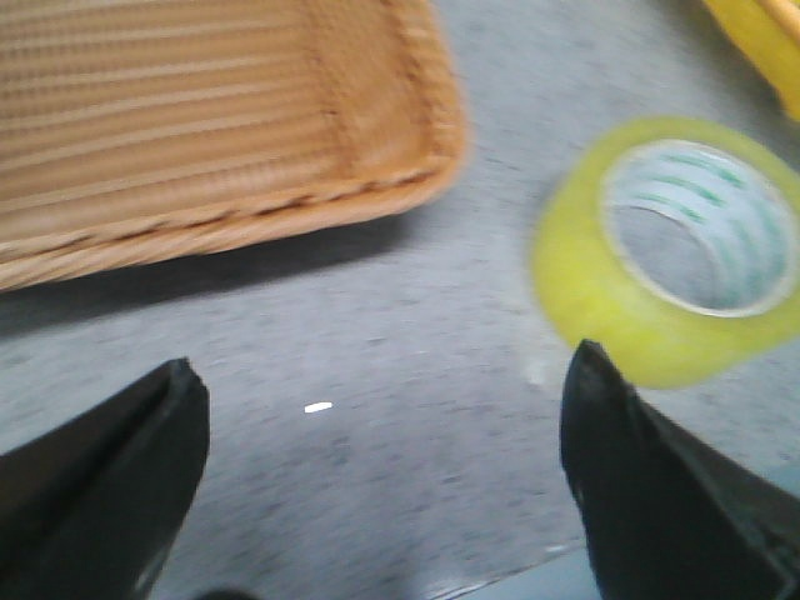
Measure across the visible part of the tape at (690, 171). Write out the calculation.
Physical span ≈ 11.6 cm
Opposite edges: (665, 118), (665, 386)
Span in the image = 386 - 118 = 268 px
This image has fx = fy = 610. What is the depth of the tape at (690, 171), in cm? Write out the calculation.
Distance = focal length * physical span / span in the image = 610 * 11.6 / 268 = 26.4 cm
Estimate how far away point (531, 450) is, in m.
0.245
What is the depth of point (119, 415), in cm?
8.3
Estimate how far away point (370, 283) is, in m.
0.269
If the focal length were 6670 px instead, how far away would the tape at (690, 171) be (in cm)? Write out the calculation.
Distance = focal length * physical span / span in the image = 6670 * 11.6 / 268 = 288.7 cm
